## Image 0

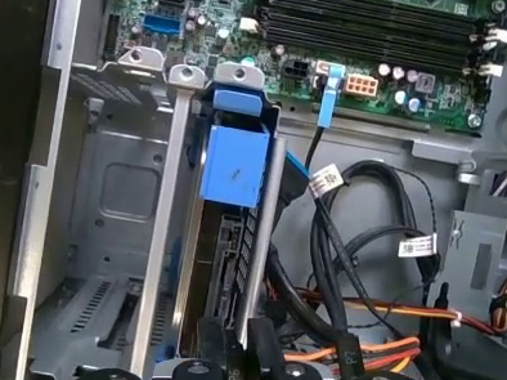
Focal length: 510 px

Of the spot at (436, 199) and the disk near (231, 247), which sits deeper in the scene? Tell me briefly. The spot at (436, 199) lies farther out.
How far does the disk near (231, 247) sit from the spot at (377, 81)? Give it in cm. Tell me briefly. Around 17.6 centimetres, point to point.
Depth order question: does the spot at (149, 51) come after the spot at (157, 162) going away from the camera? no
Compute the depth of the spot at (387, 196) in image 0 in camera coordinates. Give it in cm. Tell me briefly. The camera is 34.9 centimetres from the spot at (387, 196) in image 0.
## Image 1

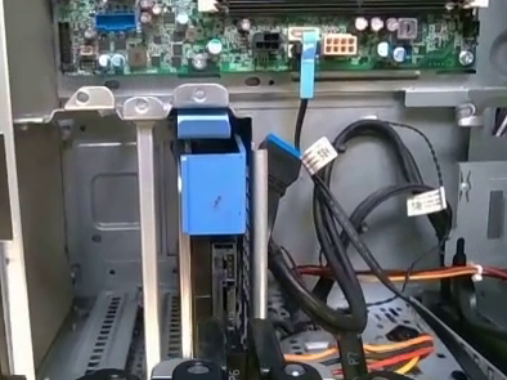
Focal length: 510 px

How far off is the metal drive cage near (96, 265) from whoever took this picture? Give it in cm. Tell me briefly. It's about 31.9 centimetres away.
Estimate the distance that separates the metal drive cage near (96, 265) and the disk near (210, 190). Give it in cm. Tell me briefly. 18.4 centimetres or so.
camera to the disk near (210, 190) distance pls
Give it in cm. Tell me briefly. The depth is 16.5 centimetres.
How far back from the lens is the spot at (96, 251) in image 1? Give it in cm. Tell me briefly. Close to 31.8 centimetres.
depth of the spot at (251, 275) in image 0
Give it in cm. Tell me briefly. 19.2 centimetres from the camera.
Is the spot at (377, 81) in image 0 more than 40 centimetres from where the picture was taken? no
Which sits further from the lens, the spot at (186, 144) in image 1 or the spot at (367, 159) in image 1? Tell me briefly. the spot at (367, 159) in image 1
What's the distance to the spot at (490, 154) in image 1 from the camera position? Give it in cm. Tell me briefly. 30.9 centimetres, roughly.
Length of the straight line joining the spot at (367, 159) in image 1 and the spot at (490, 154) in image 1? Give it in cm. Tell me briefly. approx 6.9 centimetres
